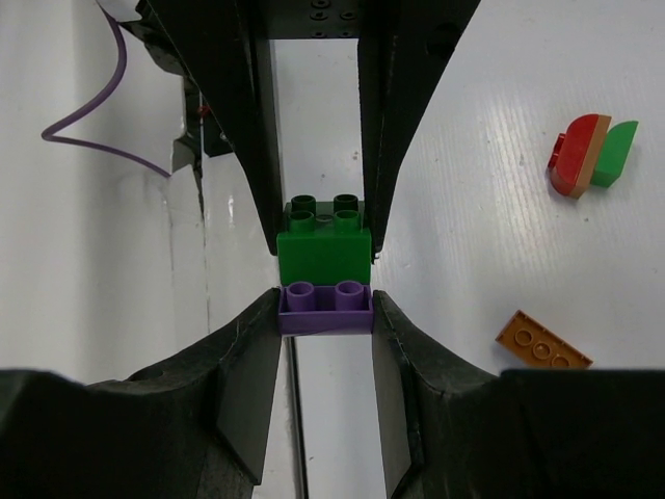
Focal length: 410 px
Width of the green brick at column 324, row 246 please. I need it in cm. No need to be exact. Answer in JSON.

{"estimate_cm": 3}

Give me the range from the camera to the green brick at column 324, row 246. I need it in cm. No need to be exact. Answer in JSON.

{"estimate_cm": 14}

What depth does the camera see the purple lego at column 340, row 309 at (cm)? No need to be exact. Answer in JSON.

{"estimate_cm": 14}

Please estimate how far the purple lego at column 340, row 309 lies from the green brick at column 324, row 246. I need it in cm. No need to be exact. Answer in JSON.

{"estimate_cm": 2}

